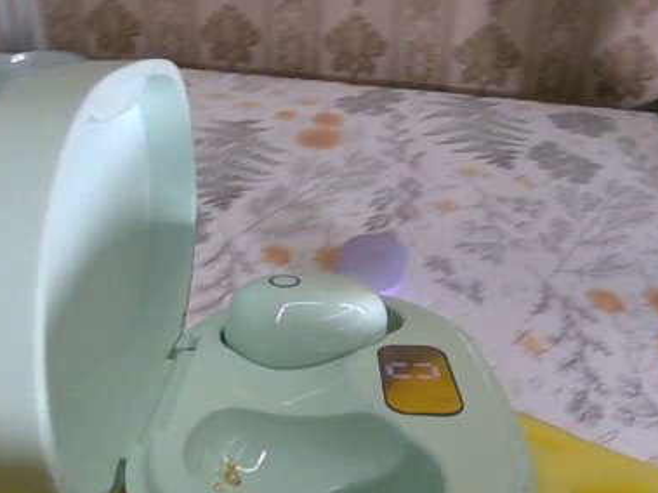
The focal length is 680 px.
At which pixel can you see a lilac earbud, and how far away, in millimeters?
[372,259], 390 millimeters

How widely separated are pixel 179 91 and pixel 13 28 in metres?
0.795

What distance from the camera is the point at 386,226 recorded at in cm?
46.7

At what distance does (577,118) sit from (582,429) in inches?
15.27

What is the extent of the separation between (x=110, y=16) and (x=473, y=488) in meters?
0.798

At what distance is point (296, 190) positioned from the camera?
0.505 metres

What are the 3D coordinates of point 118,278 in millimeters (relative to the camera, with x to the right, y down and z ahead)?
(-26, 4, 83)

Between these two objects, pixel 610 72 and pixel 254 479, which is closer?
pixel 254 479

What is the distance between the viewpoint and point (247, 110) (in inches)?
24.72

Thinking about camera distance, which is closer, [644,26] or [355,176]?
[355,176]

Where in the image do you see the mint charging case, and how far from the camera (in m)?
(334, 485), 0.067 m

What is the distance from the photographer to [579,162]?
0.556 meters

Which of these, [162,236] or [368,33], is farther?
[368,33]

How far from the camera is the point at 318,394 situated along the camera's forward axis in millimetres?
74

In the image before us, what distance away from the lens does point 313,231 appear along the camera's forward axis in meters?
0.460

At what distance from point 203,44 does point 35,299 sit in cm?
75.8

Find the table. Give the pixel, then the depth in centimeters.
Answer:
(594, 207), 49.7 centimeters

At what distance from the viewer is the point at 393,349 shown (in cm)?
8.3

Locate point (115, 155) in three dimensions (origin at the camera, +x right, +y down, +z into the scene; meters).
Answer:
(-0.026, -0.011, 0.081)

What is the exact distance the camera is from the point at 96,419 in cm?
6.7
